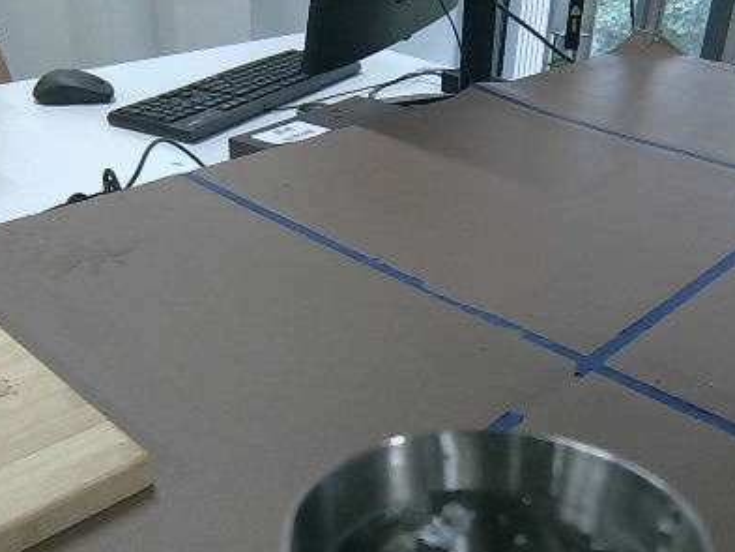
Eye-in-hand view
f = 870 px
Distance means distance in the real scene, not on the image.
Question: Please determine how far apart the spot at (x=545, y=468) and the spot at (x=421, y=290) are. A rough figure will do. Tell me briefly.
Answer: 0.44 m

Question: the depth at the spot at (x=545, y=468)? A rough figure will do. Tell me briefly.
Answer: Its depth is about 0.14 m.

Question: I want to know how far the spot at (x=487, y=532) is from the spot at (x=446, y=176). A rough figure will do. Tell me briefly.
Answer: About 0.64 m apart.

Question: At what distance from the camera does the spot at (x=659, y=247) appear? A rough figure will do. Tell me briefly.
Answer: I'd say 0.65 m.

